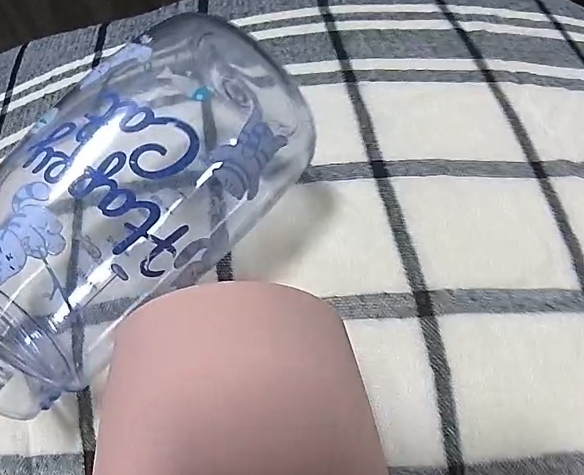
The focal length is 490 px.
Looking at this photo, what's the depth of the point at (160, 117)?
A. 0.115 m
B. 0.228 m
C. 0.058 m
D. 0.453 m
A. 0.115 m
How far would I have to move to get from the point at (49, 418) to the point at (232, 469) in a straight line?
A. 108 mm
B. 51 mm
A. 108 mm
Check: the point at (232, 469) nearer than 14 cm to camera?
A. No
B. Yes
B. Yes
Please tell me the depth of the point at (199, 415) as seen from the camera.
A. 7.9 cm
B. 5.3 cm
A. 7.9 cm
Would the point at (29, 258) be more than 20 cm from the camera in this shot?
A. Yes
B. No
B. No
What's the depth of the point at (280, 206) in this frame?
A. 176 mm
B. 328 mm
A. 176 mm
